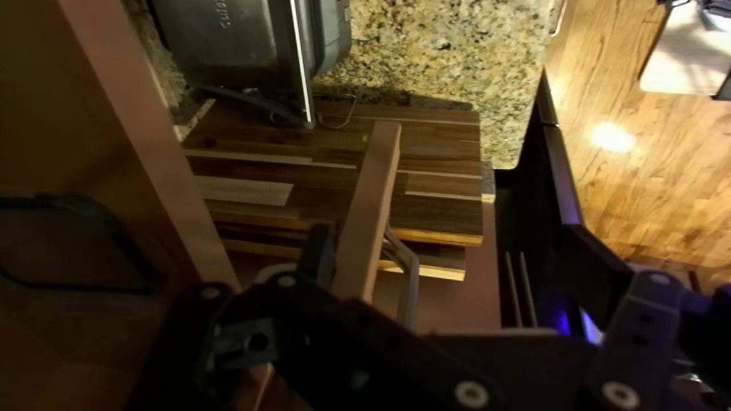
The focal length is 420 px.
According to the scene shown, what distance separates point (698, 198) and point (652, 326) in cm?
210.8

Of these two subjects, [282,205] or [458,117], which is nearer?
[282,205]

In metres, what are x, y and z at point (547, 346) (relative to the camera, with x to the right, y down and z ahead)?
(0.039, 0.031, 0.092)

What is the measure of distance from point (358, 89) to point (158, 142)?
56.3cm

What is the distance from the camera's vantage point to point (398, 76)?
765 millimetres

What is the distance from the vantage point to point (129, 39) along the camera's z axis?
0.249 m

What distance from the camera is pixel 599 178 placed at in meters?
1.767

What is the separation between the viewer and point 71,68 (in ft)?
0.756

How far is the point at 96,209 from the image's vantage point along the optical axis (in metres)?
0.296

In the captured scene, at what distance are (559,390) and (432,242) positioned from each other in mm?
539

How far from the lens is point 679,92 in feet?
2.372

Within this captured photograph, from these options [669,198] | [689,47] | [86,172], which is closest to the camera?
[86,172]

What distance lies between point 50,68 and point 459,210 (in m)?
0.458

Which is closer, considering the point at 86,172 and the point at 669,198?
the point at 86,172

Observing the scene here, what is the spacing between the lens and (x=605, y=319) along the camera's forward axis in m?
0.131

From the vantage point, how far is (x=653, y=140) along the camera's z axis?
1.603 m

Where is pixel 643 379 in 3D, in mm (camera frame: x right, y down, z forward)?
(48, 30, 72)

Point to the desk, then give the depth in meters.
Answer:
(434, 52), 0.722 meters
